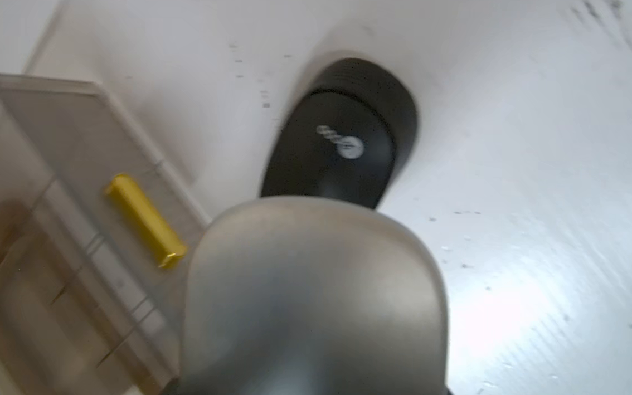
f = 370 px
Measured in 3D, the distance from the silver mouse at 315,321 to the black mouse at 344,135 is 10 cm.
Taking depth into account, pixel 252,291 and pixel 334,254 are 2 cm apart.
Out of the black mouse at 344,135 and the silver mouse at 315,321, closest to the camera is the silver mouse.
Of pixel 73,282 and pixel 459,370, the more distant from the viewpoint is pixel 73,282.
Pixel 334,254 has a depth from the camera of 8 cm.
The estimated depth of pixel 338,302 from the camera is 8 cm.
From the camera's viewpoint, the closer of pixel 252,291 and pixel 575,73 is pixel 252,291.
